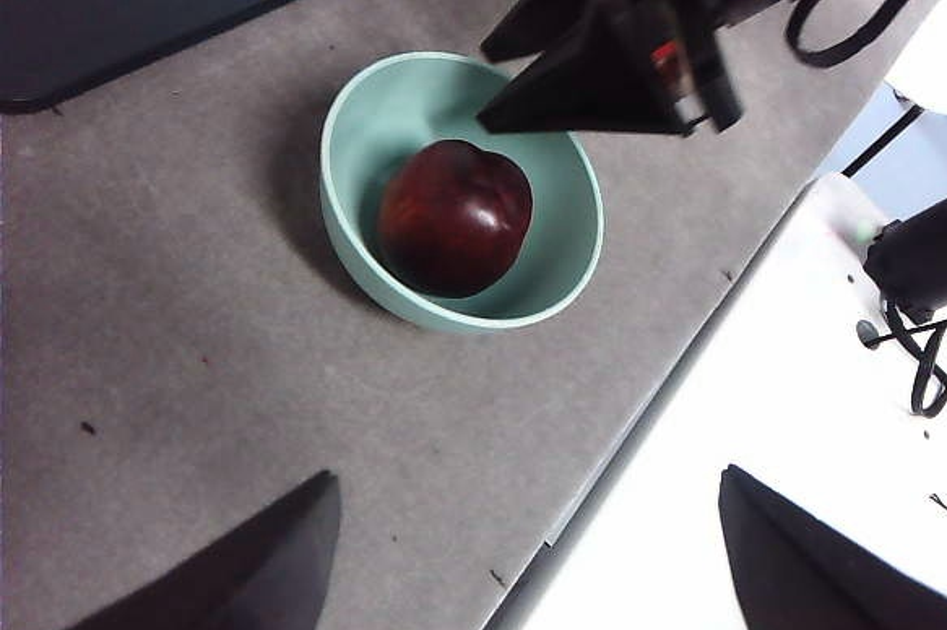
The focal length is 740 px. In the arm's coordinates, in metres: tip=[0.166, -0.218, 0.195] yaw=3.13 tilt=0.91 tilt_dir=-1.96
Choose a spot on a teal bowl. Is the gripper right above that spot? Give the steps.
Teal bowl: at (413, 99)
Going straight down, the gripper lands at: (328, 597)
Offset right in the image ≈ 0.004 m
Offset up in the image ≈ 0.195 m
Image right, in the arm's axes = (cos(yaw), sin(yaw)) = (cos(3.13), sin(3.13)) = (-1.000, 0.012)
Image up, in the arm's axes = (-sin(yaw), cos(yaw)) = (-0.012, -1.000)
Move = offset right × image right + offset up × image up = 0.004 × (-1.000, 0.012) + 0.195 × (-0.012, -1.000) = (-0.006, -0.195) m
New position = tip + move = (0.166, -0.218) + (-0.006, -0.195) = (0.160, -0.413) m
Distance to move = √((-0.006)² + (-0.195)²) = 0.195 m
Lined up (within 0.02 m)? 0.195 ≥ 0.02, so no
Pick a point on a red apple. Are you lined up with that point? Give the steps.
Red apple: at (457, 205)
Going straight down, the gripper lands at: (328, 597)
Offset right in the image ≈ 0.020 m
Offset up in the image ≈ 0.135 m
Image right, in the arm's axes = (cos(yaw), sin(yaw)) = (cos(3.13), sin(3.13)) = (-1.000, 0.012)
Image up, in the arm's axes = (-sin(yaw), cos(yaw)) = (-0.012, -1.000)
Move = offset right × image right + offset up × image up = 0.020 × (-1.000, 0.012) + 0.135 × (-0.012, -1.000) = (-0.022, -0.135) m
New position = tip + move = (0.166, -0.218) + (-0.022, -0.135) = (0.144, -0.353) m
Distance to move = √((-0.022)² + (-0.135)²) = 0.137 m
Lined up (within 0.02 m)? 0.137 ≥ 0.02, so no
